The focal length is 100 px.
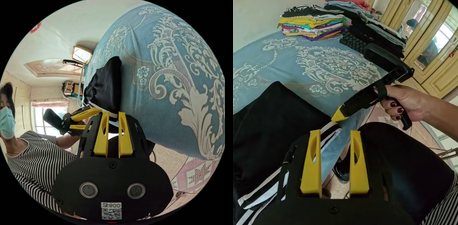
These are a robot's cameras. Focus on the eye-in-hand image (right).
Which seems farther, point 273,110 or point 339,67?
point 339,67

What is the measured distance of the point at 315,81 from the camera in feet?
1.327

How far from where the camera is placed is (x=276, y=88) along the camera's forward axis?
27.1cm

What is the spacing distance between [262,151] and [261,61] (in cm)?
55.0

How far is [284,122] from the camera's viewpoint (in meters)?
0.247

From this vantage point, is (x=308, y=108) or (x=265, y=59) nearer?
(x=308, y=108)

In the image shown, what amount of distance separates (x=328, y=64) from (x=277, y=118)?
0.391 meters

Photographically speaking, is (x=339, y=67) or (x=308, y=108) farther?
(x=339, y=67)

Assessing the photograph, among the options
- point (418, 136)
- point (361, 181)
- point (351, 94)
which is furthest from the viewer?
point (418, 136)

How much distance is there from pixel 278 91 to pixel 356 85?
323mm

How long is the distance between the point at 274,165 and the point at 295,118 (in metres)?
0.147

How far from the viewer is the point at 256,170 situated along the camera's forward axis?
6.06 inches

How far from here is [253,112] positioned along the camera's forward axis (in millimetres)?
227

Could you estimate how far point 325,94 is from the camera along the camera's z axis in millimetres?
373

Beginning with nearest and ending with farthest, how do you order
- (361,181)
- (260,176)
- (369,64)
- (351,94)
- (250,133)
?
(361,181)
(260,176)
(250,133)
(351,94)
(369,64)

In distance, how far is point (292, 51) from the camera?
51.8 centimetres

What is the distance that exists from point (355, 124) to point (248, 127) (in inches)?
14.34

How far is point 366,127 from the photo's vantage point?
0.932 feet

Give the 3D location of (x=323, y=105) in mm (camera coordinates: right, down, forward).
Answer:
(-77, -26, 341)

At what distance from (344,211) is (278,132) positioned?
0.271 m

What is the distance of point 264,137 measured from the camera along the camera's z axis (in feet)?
0.684

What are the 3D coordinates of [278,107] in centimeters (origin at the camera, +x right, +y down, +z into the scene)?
(-20.0, -2.4, 25.5)

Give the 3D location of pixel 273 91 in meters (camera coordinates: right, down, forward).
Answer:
(-0.226, -0.079, 0.263)
